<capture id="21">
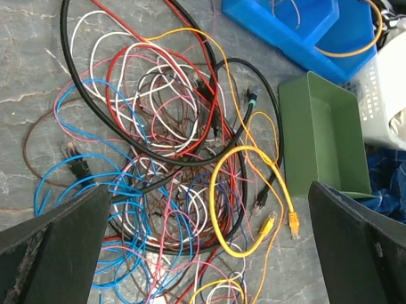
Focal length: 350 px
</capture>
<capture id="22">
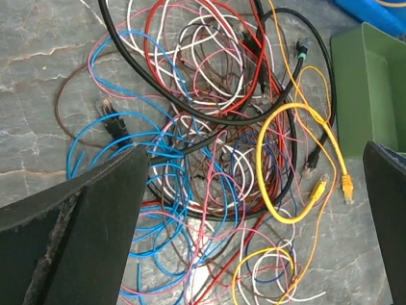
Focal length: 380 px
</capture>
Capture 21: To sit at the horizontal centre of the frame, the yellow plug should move left.
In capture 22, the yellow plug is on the right.
